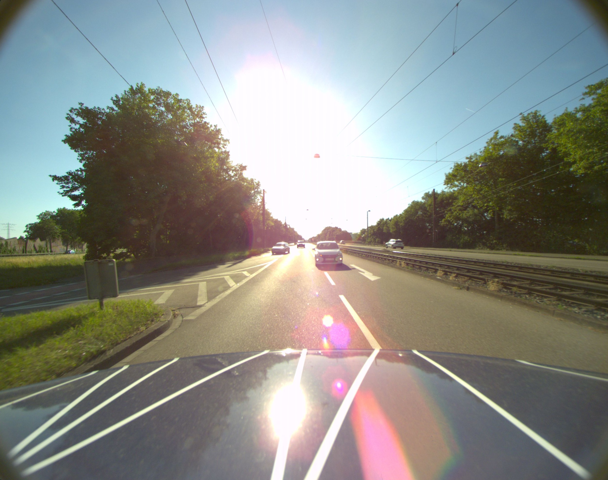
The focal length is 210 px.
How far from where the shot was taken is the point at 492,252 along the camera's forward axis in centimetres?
2583

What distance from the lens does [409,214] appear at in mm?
50440

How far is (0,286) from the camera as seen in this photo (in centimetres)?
964

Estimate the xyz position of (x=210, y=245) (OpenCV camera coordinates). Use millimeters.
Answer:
(-14116, 552, 31864)

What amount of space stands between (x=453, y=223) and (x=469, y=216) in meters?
5.00

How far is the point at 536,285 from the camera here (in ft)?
23.0

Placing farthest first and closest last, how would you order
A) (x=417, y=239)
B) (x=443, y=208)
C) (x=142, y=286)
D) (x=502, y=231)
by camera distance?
(x=417, y=239), (x=443, y=208), (x=502, y=231), (x=142, y=286)

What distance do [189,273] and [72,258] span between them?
4932 cm

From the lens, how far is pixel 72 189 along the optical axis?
17.2m

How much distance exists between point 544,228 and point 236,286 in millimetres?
32780

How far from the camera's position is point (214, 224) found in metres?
33.2

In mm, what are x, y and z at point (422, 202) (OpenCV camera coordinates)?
(26010, -8877, 47471)

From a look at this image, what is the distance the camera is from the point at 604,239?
1849cm

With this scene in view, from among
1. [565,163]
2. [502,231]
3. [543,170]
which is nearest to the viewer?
[565,163]

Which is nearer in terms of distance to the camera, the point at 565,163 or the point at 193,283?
the point at 193,283

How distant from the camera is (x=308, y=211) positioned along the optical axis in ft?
164

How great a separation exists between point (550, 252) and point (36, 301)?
125 feet

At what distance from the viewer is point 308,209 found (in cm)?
4810

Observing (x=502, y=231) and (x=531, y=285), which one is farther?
(x=502, y=231)

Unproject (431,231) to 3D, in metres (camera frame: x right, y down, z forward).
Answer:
(27.02, -2.30, 45.72)

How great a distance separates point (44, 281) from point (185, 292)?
31.7 ft

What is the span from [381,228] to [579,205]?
46056mm

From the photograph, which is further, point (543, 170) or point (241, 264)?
point (543, 170)
